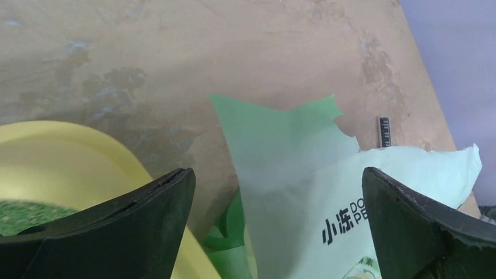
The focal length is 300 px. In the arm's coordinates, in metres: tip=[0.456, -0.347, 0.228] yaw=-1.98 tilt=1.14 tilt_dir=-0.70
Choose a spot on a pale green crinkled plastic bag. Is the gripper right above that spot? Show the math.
Pale green crinkled plastic bag: at (301, 163)
Where the gripper would land: (271, 174)
Offset right in the image ≈ 0.023 m
Offset up in the image ≈ 0.008 m
Image right, in the arm's axes = (cos(yaw), sin(yaw)) = (cos(-1.98), sin(-1.98)) = (-0.398, -0.917)
Image up, in the arm's axes = (-sin(yaw), cos(yaw)) = (0.917, -0.398)
Move = offset right * image right + offset up * image up = 0.023 * (-0.398, -0.917) + 0.008 * (0.917, -0.398) = (-0.002, -0.024) m
Goal = tip + move = (0.456, -0.347) + (-0.002, -0.024) = (0.454, -0.371) m
Length of the move = sqrt((-0.002)^2 + (-0.024)^2) = 0.024 m
Lined up (within 0.02 m)? 0.024 >= 0.02, so no
